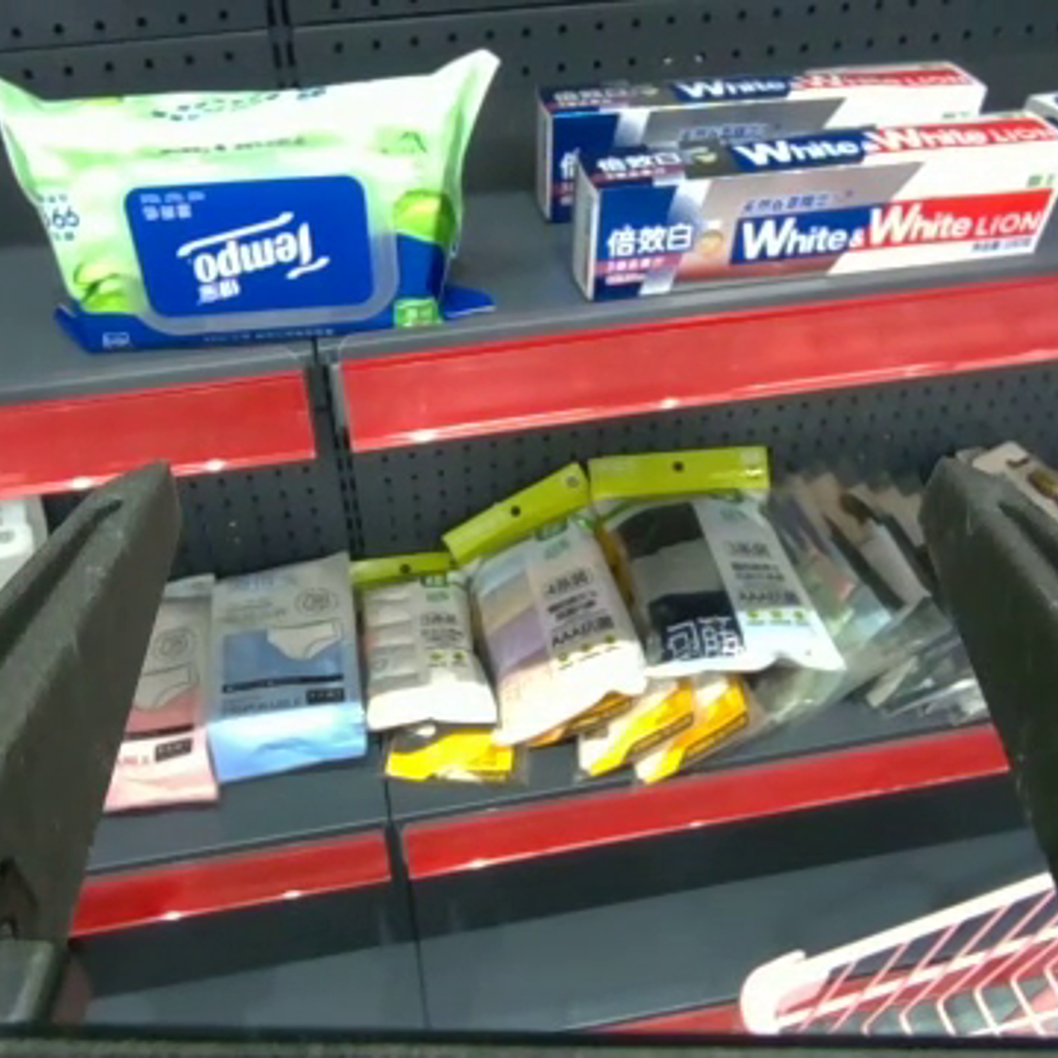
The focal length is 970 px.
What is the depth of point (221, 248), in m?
0.404
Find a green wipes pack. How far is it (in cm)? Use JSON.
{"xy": [248, 210], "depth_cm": 39.4}
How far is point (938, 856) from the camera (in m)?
1.057
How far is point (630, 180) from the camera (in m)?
0.420
